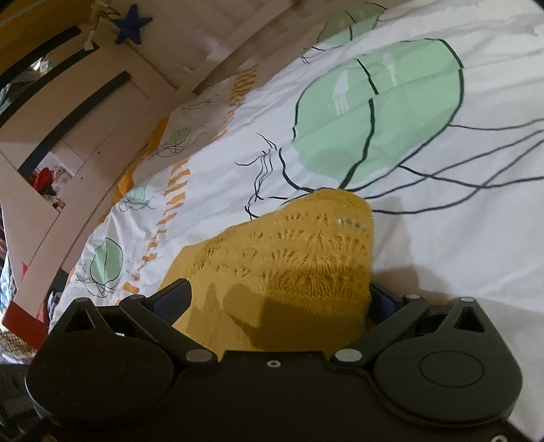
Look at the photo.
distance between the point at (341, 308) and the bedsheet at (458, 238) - 2.6 in.
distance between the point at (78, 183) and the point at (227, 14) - 35.1 in.
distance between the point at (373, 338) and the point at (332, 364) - 0.7 in.
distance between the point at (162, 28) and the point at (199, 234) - 44.8 in.
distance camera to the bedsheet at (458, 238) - 3.8 in.
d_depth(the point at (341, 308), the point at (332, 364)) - 1.8 in.
